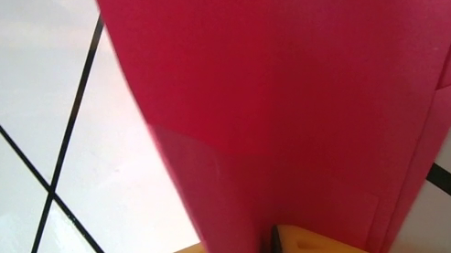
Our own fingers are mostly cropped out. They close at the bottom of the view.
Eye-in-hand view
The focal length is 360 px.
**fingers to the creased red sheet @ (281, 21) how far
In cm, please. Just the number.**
5.6

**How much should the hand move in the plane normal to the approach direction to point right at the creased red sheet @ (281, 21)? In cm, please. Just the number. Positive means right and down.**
[0.3, -5.5]

